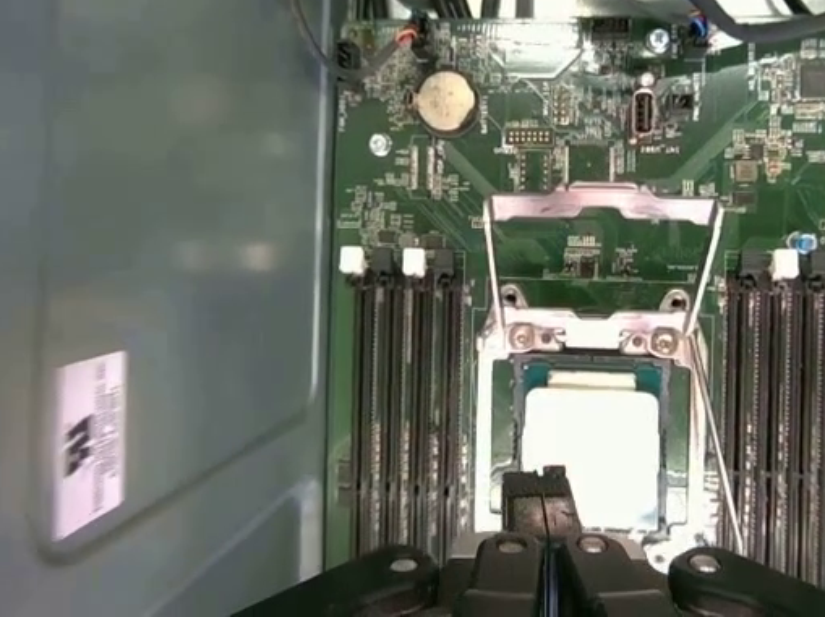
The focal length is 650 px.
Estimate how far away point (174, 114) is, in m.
0.137
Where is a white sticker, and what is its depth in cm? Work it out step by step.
Position in the image: (91, 386)
Endpoints: (88, 523), (93, 358)
Size in the image = sqrt((93 - 88)^2 + (523 - 358)^2) = 165 px
True size: about 3.0 cm
Distance from the camera = focal length * true size / size in the image = 650 * 3.0 / 165 = 11.8 cm
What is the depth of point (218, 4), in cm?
15.4
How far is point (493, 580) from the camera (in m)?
0.093
